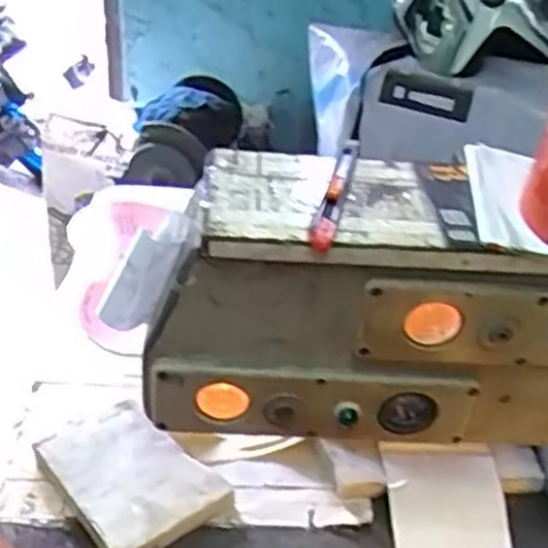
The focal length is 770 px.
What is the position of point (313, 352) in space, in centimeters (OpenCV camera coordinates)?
(2.8, 5.5, 53.6)

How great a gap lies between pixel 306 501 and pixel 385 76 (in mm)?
715

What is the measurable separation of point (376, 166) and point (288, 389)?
17.1cm

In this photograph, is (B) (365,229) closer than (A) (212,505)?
Yes

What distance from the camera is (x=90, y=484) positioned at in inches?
25.49

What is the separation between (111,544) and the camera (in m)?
0.598

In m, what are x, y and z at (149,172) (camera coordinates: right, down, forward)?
(-0.203, -0.167, 1.274)

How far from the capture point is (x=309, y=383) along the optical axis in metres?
0.546

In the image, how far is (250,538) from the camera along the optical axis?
0.636 metres

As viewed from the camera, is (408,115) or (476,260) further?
(408,115)

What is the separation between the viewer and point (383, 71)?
117.5 centimetres

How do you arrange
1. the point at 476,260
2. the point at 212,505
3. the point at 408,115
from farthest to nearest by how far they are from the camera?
the point at 408,115 > the point at 212,505 > the point at 476,260

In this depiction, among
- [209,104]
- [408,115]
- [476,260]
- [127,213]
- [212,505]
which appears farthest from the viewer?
[209,104]

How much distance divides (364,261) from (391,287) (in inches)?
1.05

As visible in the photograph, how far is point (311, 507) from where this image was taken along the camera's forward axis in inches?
26.13

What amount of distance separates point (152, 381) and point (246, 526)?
0.181 metres

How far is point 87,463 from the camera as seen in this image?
2.179 feet

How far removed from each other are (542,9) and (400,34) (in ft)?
0.718

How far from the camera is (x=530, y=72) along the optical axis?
1166 mm

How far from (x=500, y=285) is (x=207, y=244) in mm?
192

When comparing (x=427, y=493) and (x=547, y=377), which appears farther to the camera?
(x=427, y=493)

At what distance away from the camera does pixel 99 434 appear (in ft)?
2.249

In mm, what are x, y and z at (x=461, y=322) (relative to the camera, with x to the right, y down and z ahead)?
(126, 33, 518)
